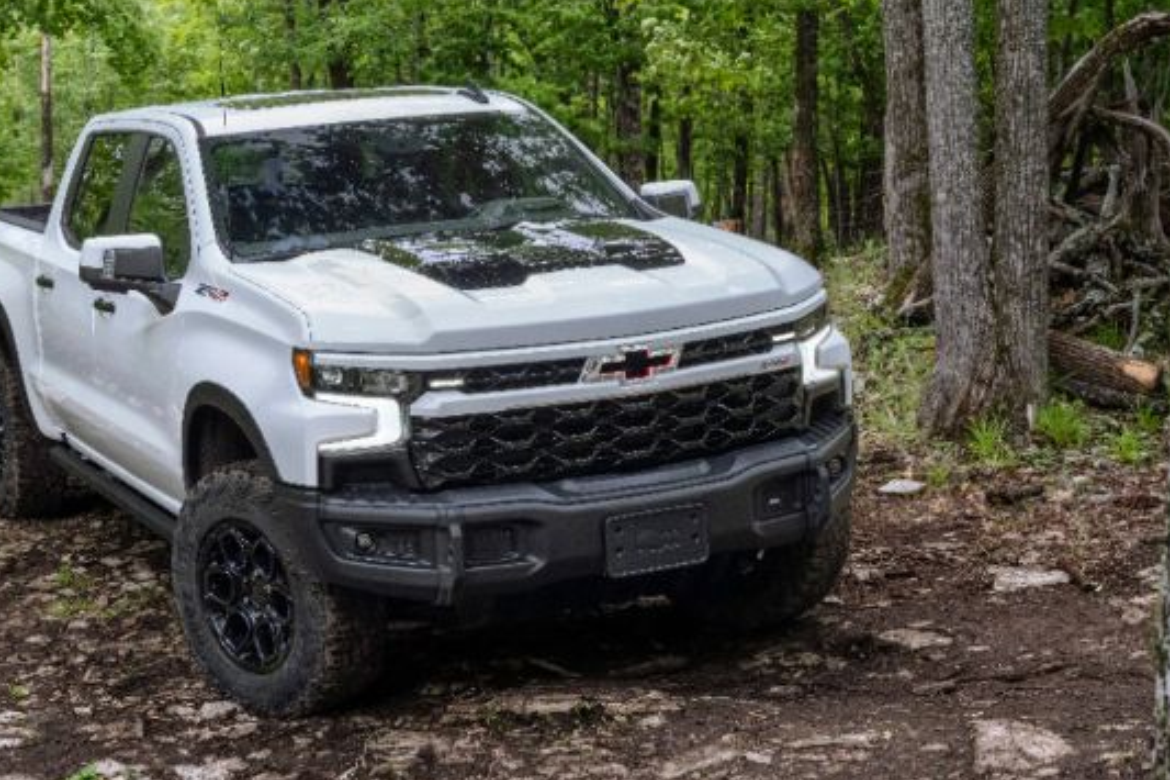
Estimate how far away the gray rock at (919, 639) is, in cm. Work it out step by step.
Edge pixels: (878, 639), (952, 639)
Physical size ~ 26.9 cm
Size in the image = 952 - 878 = 74 px
Focal length ~ 1560 px
Depth = focal length * physical size / size in the image = 1560 * 26.9 / 74 = 567.1 cm
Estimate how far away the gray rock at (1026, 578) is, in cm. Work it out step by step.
Edge pixels: (992, 580), (1069, 580)
Physical size ~ 31.2 cm
Size in the image = 1069 - 992 = 77 px
Depth = focal length * physical size / size in the image = 1560 * 31.2 / 77 = 632.1 cm
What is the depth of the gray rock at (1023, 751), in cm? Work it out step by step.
Edge pixels: (972, 747), (1074, 750)
Physical size ~ 28.4 cm
Size in the image = sqrt((1074 - 972)**2 + (750 - 747)**2) = 102 px
Depth = focal length * physical size / size in the image = 1560 * 28.4 / 102 = 434.4 cm
